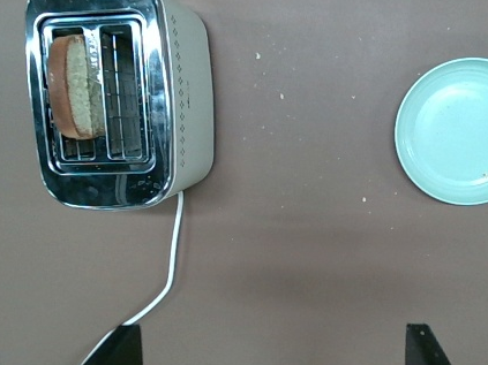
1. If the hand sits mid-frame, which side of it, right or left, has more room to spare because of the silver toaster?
right
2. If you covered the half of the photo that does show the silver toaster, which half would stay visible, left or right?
right
